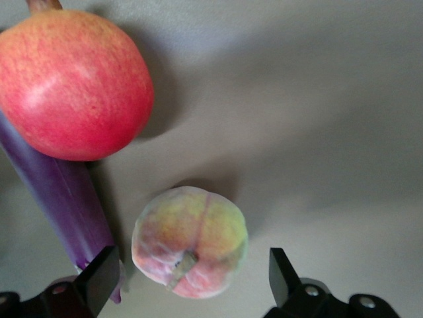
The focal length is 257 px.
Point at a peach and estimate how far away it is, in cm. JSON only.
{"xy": [190, 241], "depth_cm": 15.0}
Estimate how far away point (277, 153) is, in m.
0.191
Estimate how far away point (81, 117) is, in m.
0.119
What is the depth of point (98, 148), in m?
0.133
